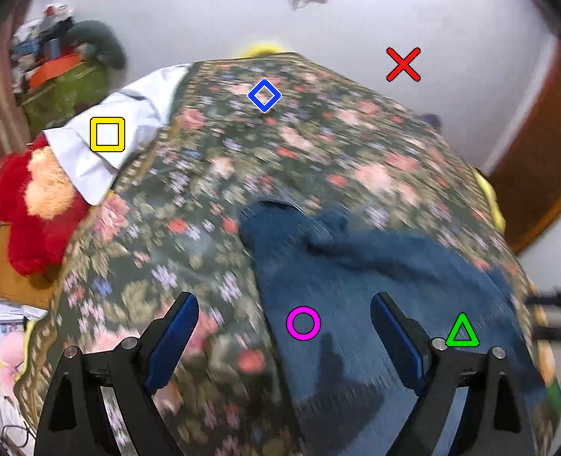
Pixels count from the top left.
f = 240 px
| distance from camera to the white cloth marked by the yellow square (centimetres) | 32.2 |
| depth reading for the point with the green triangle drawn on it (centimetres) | 14.3 |
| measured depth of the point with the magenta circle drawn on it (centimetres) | 19.6 |
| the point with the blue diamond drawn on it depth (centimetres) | 44.4 |
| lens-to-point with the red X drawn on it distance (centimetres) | 102.5 |
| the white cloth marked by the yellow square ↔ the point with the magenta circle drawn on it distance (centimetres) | 45.0 |
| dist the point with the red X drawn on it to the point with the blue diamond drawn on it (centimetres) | 121.7 |
